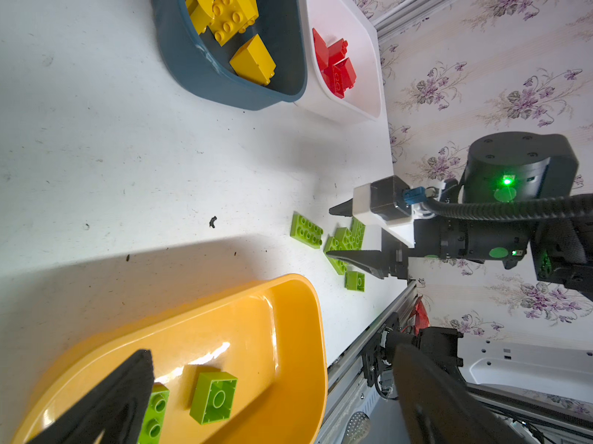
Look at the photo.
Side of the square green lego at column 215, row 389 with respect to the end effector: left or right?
left
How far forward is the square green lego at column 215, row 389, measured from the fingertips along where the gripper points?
about 7.3 cm
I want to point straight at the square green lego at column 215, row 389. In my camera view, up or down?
down
